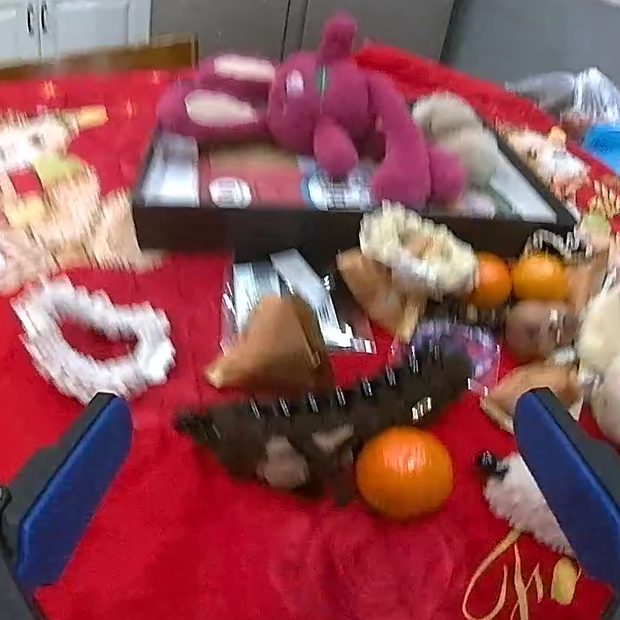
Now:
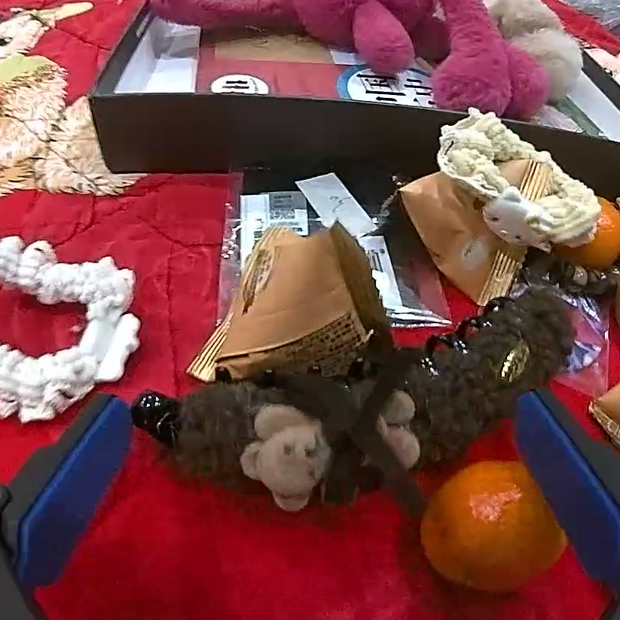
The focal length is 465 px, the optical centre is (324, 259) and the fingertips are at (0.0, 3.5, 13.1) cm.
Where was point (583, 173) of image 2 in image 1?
[485, 241]
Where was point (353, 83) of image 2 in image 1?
[313, 184]
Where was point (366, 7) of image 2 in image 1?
[323, 126]
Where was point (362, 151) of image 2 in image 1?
[318, 234]
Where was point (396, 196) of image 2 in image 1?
[335, 266]
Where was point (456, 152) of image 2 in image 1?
[372, 233]
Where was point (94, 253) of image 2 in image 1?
[139, 303]
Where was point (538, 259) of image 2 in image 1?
[438, 304]
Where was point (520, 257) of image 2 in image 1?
[421, 304]
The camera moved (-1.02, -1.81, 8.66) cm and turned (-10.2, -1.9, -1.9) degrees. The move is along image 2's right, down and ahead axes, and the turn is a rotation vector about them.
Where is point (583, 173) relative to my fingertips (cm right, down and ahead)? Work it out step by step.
In image 1: (485, 241)
Lens distortion: too large to triangulate
Depth ~ 20.4 cm
Right of the camera ~ 13.0 cm
Down from the camera ~ -4.3 cm
Offset = (right, down, depth) - fingertips = (13.0, -4.3, 20.4) - (0.0, 3.5, 13.1) = (13.0, -7.8, 7.3) cm
Between the fingers? no
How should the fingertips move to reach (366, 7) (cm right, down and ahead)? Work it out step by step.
In image 1: (323, 126)
Lens distortion: too large to triangulate
Depth ~ 24.2 cm
Right of the camera ~ 2.4 cm
Down from the camera ~ -14.7 cm
Offset = (right, down, depth) - fingertips = (2.4, -14.7, 24.2) - (0.0, 3.5, 13.1) = (2.4, -18.2, 11.1) cm
Between the fingers? no
